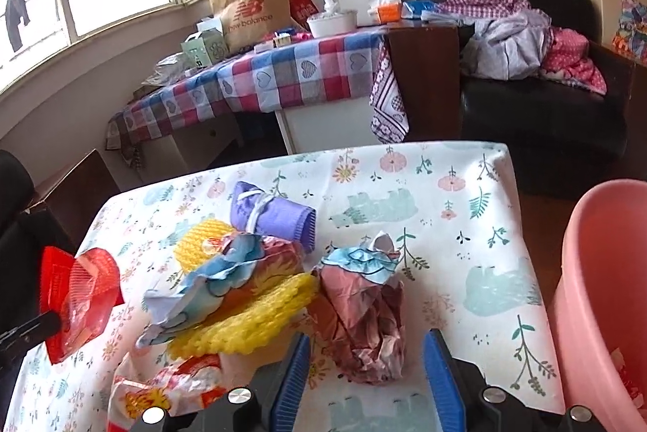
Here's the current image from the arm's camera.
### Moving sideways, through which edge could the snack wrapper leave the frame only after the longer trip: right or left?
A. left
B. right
B

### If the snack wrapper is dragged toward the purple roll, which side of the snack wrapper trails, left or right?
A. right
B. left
B

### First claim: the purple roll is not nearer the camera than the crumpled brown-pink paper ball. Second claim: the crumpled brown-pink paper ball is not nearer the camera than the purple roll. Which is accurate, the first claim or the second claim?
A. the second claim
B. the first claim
B

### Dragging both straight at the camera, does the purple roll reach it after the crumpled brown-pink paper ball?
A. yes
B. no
A

